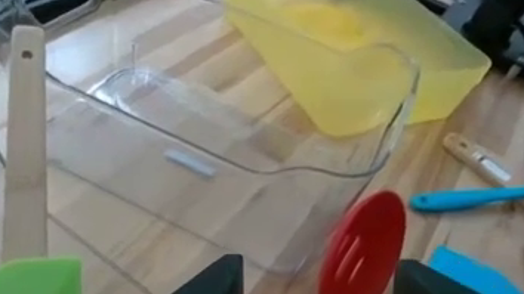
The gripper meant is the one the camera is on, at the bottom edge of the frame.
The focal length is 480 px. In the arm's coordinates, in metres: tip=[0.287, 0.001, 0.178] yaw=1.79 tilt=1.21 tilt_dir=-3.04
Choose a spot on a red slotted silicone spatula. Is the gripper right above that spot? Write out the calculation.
Red slotted silicone spatula: pixel (357, 268)
Going straight down, the gripper lands: below the image
Gap right in the image ≈ 0.086 m
Gap up in the image ≈ 0.137 m
Image right, in the arm's axes = (cos(yaw), sin(yaw)) = (cos(1.79), sin(1.79)) = (-0.217, 0.976)
Image up, in the arm's axes = (-sin(yaw), cos(yaw)) = (-0.976, -0.217)
Move = gap right × image right + gap up × image up = 0.086 × (-0.217, 0.976) + 0.137 × (-0.976, -0.217) = (-0.152, 0.054) m
Target = tip + move = (0.287, 0.001) + (-0.152, 0.054) = (0.135, 0.055) m
Distance to move = √((-0.152)² + 0.054²) = 0.161 m
Lined up (within 0.02 m)? 0.161 ≥ 0.02, so no
